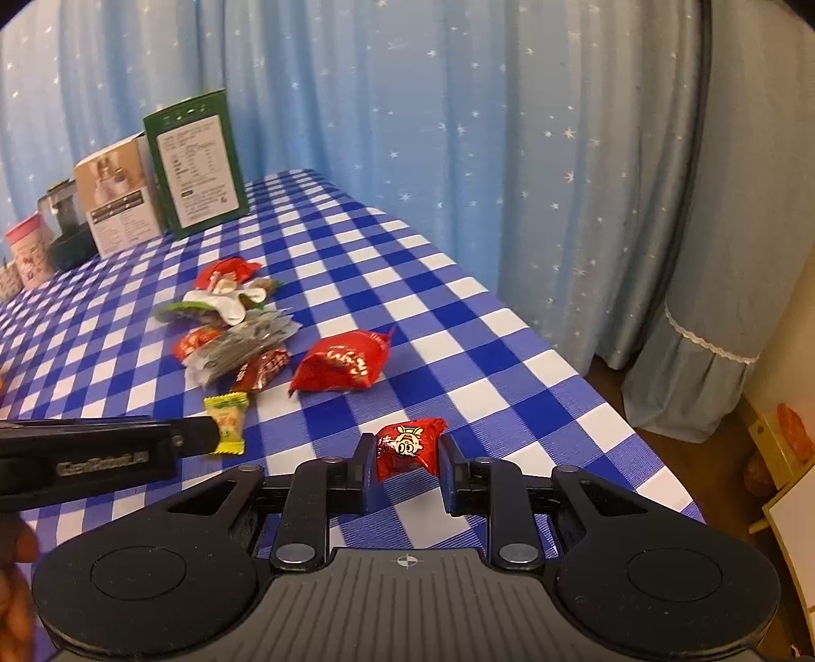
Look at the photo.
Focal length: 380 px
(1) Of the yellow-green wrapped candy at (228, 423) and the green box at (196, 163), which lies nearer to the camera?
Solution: the yellow-green wrapped candy
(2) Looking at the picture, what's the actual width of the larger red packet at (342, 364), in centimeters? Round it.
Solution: 3 centimeters
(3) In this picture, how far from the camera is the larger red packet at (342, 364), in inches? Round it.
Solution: 8 inches
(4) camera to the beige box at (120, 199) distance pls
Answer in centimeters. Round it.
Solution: 46 centimeters
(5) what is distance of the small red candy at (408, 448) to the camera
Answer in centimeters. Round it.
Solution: 13 centimeters
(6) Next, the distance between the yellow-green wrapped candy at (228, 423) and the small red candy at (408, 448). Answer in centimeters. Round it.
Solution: 13 centimeters
